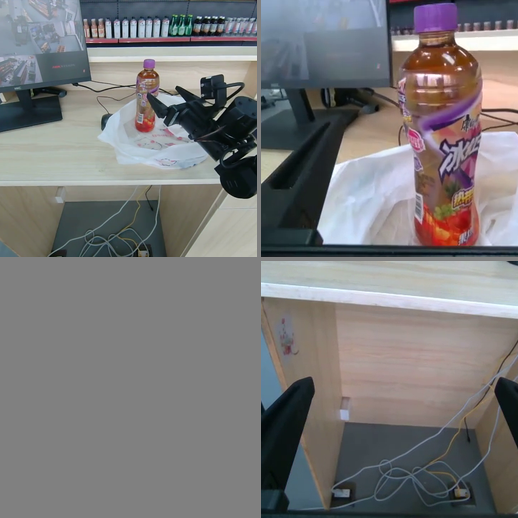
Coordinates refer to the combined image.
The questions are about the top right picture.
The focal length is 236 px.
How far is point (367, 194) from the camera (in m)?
0.250
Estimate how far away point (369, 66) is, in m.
0.422
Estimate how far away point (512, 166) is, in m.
0.237
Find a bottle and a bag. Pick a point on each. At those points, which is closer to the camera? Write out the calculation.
Bottle: at (443, 128), depth ≈ 16.5 cm
Bag: at (371, 200), depth ≈ 25.5 cm
Comparison: 16.5 < 25.5
Closer: bottle
